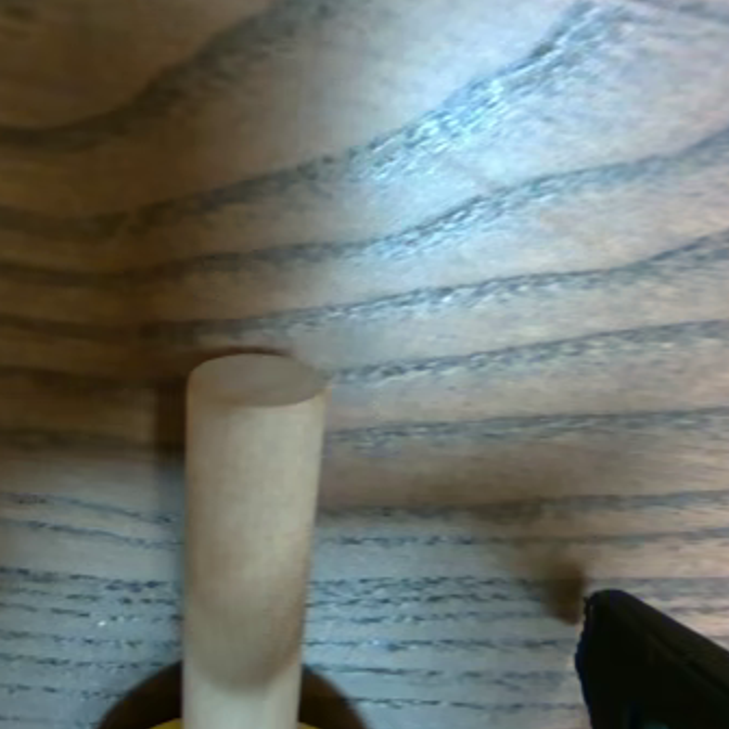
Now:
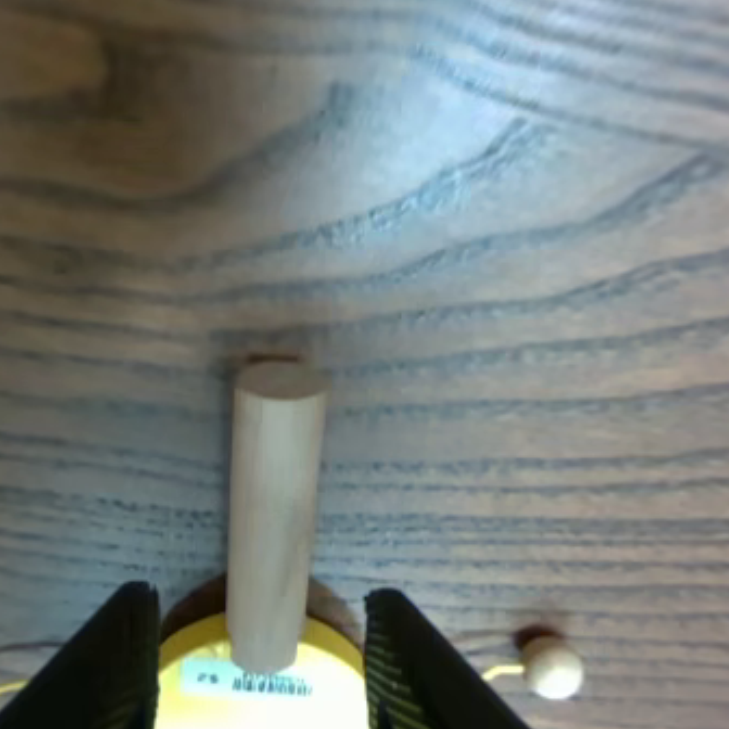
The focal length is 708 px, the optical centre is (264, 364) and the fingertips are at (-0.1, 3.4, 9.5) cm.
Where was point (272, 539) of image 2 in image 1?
[247, 612]
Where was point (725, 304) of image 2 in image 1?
out of view
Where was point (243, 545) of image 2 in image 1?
[204, 623]
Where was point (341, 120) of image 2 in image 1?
[325, 5]
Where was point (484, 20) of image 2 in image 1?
out of view
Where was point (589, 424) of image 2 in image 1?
[681, 444]
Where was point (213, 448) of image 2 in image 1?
[154, 491]
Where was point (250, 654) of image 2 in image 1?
out of view
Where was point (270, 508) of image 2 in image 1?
[242, 568]
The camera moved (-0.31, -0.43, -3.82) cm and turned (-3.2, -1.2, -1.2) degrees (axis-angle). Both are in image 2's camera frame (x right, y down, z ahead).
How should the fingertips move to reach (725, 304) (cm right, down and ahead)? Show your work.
Same point in image 1: out of view, so can't triangulate
Estimated depth ~ 12.3 cm
Right of the camera = (x - centre x) * depth / focal length = (725 - 264) * 12.3 / 708 = 8.0 cm
Down from the camera = (y - centre y) * depth / focal length = (304 - 364) * 12.3 / 708 = -1.0 cm
From the fingertips = (right, down, depth) - fingertips = (8.0, -1.0, 12.3) - (-0.1, 3.4, 9.5) = (8.1, -4.4, 2.8) cm
Between the fingers? no
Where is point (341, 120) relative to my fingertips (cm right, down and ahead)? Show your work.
Same point in image 1: (325, 5)
Lens distortion: small
Without the rotation = (325, 5) rotated by (3.2, 1.2, 1.2) degrees = (350, -45)
Parallax in y = -45 - 120 = -165 px
Pixels from centre = -45 - 364 = -409 px
Depth = (focal length * move down - pixels from centre * move ahead) / parallax = (708 * (-0.43) - (-409) * (-3.82)) / (-165) = (-304.44 - 1562.38) / (-165) = -1866.82 / (-165) = 11.3 cm
Right of the camera = (x - centre x) * depth / focal length = (341 - 264) * 11.3 / 708 = 1.2 cm
Down from the camera = (y - centre y) * depth / focal length = (120 - 364) * 11.3 / 708 = -3.9 cm
From the fingertips = (right, down, depth) - fingertips = (1.2, -3.9, 11.3) - (-0.1, 3.4, 9.5) = (1.3, -7.3, 1.8) cm
Between the fingers? no
